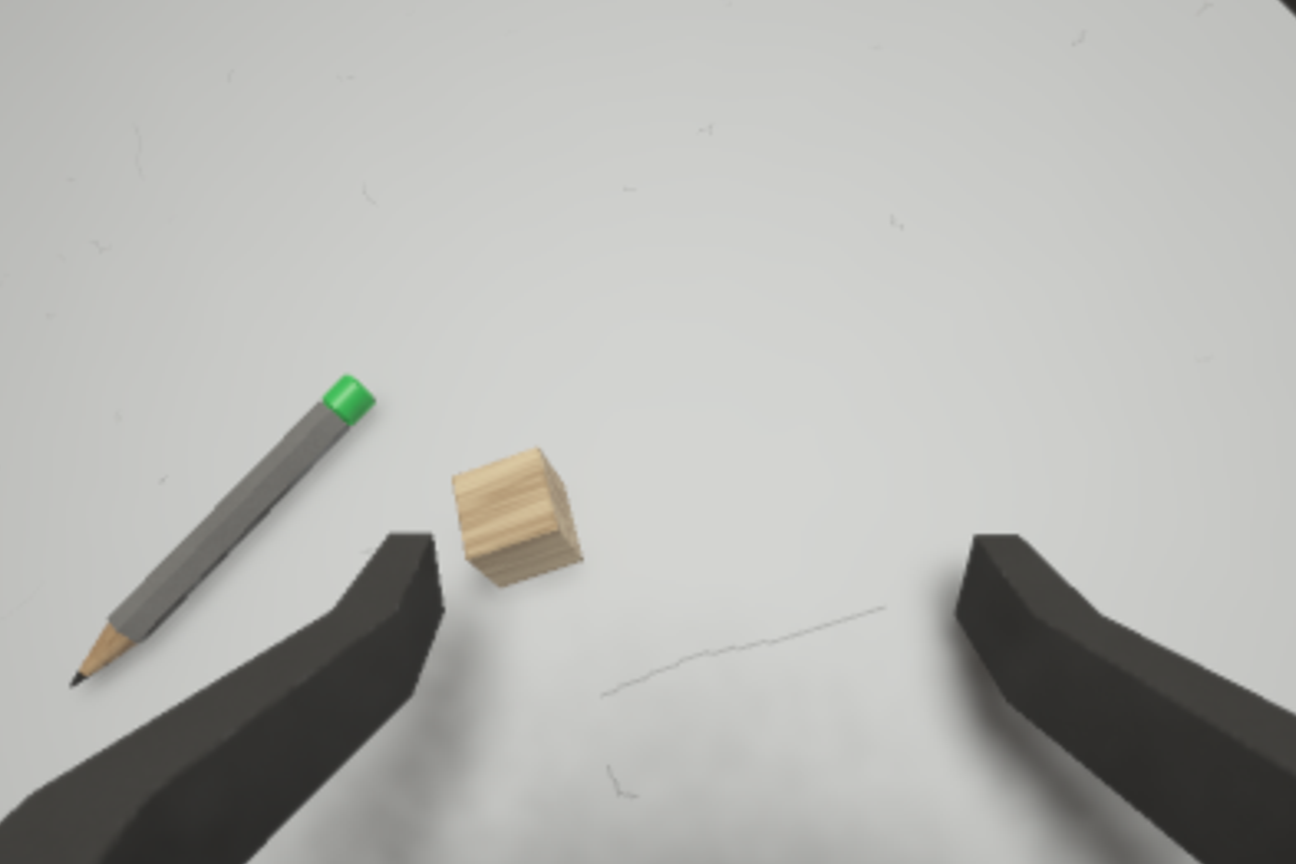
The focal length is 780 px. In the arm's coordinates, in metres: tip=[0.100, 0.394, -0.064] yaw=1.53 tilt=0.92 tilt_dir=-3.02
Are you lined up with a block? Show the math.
Block: at (516, 519)
Going straight down, the gripper lands at: (714, 611)
Error right in the image ≈ -0.035 m
Error up in the image ≈ 0.015 m
Image right, in the arm's axes = (cos(yaw), sin(yaw)) = (cos(1.53), sin(1.53)) = (0.041, 0.999)
Image up, in the arm's axes = (-sin(yaw), cos(yaw)) = (-0.999, 0.041)
Move = error right × image right + error up × image up = -0.035 × (0.041, 0.999) + 0.015 × (-0.999, 0.041) = (-0.016, -0.034) m
Goal = tip + move = (0.100, 0.394) + (-0.016, -0.034) = (0.084, 0.360) m
Distance to move = √((-0.016)² + (-0.034)²) = 0.038 m
Lined up (within 0.02 m)? 0.038 ≥ 0.02, so no
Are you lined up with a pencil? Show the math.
Pencil: at (229, 522)
Going straight down, the gripper lands at: (714, 611)
Error right in the image ≈ -0.108 m
Error up in the image ≈ 0.025 m
Image right, in the arm's axes = (cos(yaw), sin(yaw)) = (cos(1.53), sin(1.53)) = (0.041, 0.999)
Image up, in the arm's axes = (-sin(yaw), cos(yaw)) = (-0.999, 0.041)
Move = error right × image right + error up × image up = -0.108 × (0.041, 0.999) + 0.025 × (-0.999, 0.041) = (-0.029, -0.107) m
Goal = tip + move = (0.100, 0.394) + (-0.029, -0.107) = (0.071, 0.287) m
Distance to move = √((-0.029)² + (-0.107)²) = 0.111 m
Lined up (within 0.02 m)? 0.111 ≥ 0.02, so no
